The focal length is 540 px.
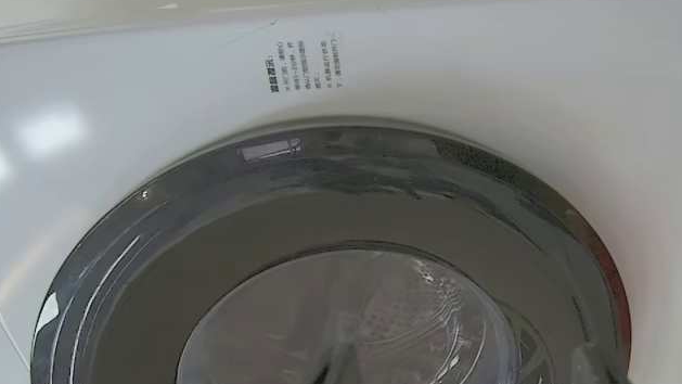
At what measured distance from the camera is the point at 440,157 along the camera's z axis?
378 millimetres

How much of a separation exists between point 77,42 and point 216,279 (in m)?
0.171

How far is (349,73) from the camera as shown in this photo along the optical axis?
408mm

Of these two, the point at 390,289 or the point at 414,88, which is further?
the point at 390,289

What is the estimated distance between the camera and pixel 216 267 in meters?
0.410

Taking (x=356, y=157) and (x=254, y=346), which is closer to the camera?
(x=356, y=157)

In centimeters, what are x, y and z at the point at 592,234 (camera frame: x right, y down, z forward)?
(19.8, 2.9, 40.2)

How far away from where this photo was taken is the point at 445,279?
1.529 feet

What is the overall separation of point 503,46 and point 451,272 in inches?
7.22

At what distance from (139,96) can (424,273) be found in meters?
0.248

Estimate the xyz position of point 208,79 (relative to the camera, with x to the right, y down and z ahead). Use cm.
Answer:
(-8.5, -7.2, 41.0)

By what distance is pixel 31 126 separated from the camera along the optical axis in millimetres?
420

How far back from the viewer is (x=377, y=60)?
1.331 ft

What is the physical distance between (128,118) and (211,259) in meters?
0.108

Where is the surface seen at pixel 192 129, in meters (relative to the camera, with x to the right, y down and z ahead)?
(-0.100, -0.040, 0.419)

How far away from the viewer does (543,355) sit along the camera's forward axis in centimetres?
44.2

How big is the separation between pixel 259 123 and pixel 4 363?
29.5cm

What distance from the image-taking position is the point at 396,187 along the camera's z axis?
0.385 metres

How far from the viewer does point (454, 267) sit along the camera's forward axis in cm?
42.1

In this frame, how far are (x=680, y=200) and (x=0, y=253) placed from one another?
1.795ft
